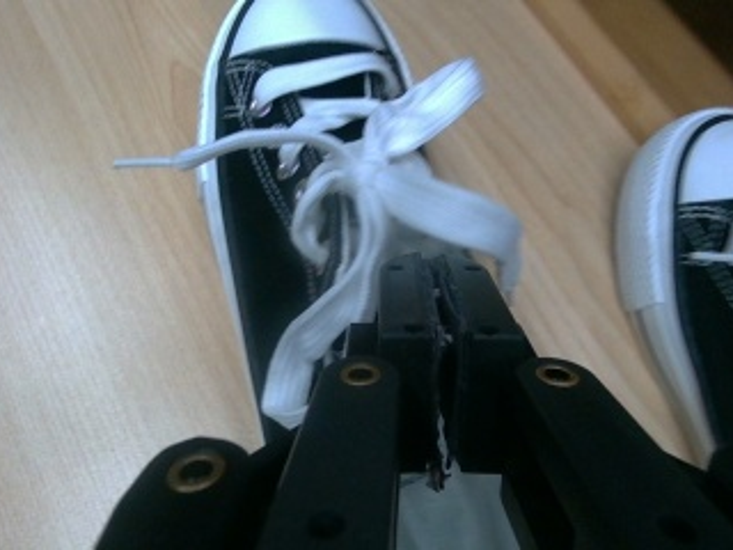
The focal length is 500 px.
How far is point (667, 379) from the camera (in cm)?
20.1
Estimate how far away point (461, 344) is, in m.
0.080
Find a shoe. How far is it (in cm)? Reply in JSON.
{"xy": [328, 200], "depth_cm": 12.1}
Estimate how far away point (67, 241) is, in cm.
19.4
